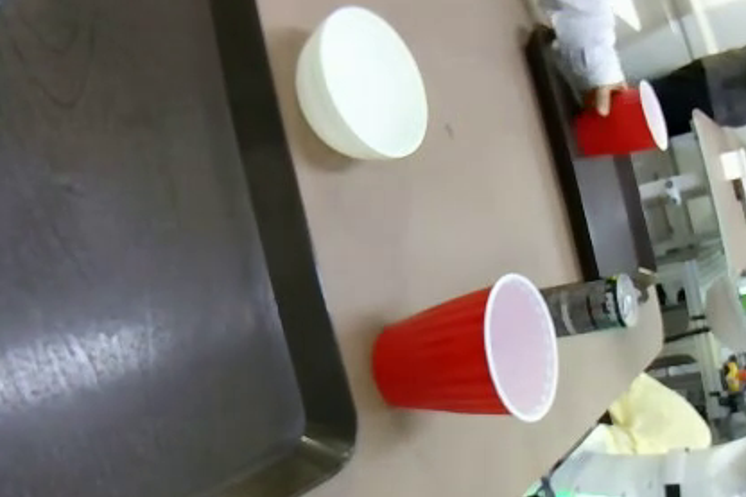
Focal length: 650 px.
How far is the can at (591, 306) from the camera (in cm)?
61.1
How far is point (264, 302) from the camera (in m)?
0.378
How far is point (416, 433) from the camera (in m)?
0.484
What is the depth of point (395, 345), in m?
0.448
